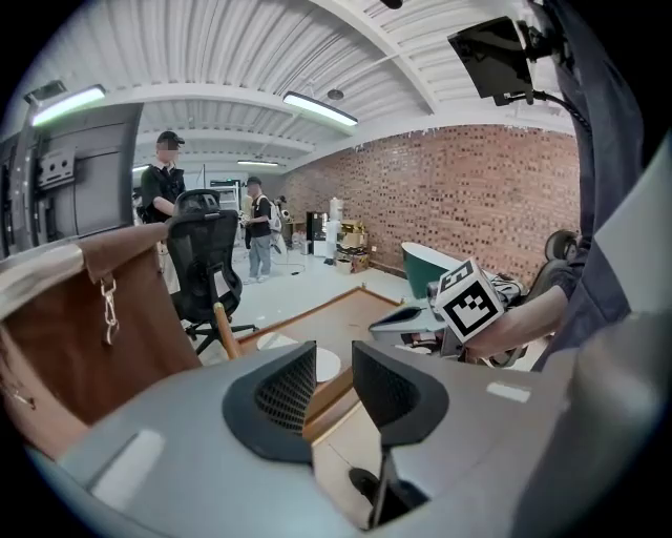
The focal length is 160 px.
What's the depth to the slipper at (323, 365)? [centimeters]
The slipper at (323, 365) sits about 40.1 centimeters away.
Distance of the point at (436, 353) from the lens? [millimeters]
203 millimeters from the camera.
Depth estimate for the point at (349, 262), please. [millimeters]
Somewhere near 2754 millimeters.
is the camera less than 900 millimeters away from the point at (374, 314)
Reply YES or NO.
YES
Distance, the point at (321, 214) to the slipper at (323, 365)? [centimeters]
Close to 361.7 centimeters.
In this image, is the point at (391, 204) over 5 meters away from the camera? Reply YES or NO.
NO
